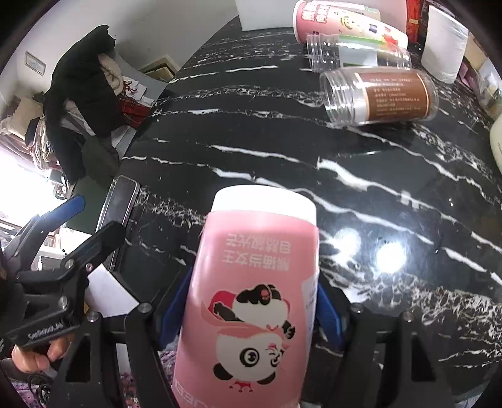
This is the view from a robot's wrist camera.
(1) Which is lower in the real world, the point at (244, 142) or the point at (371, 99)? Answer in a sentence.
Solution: The one that's lower is the point at (244, 142).
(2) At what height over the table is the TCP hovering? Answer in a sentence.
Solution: The fingertips are 3.4 centimeters off the table.
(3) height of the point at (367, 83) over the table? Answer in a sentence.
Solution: The point at (367, 83) is 5.7 centimeters above the table.
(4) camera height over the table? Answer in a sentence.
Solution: The camera is 16.1 centimeters above the table.
